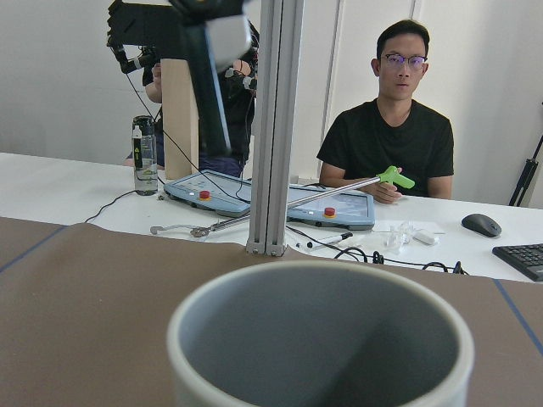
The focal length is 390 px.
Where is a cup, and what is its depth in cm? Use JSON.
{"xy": [311, 332], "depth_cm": 14.6}
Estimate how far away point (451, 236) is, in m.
1.078
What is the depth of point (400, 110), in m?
1.445
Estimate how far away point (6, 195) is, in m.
1.143
